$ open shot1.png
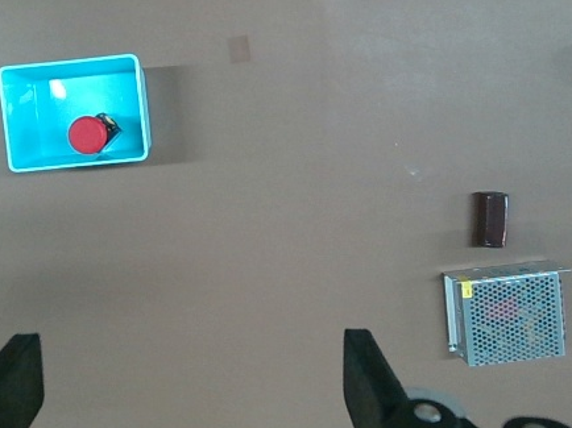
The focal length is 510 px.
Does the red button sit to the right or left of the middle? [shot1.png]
left
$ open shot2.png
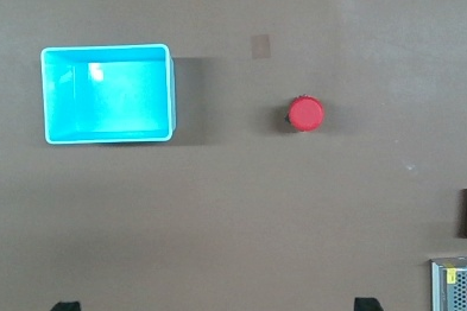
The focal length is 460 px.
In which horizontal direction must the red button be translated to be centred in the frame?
left
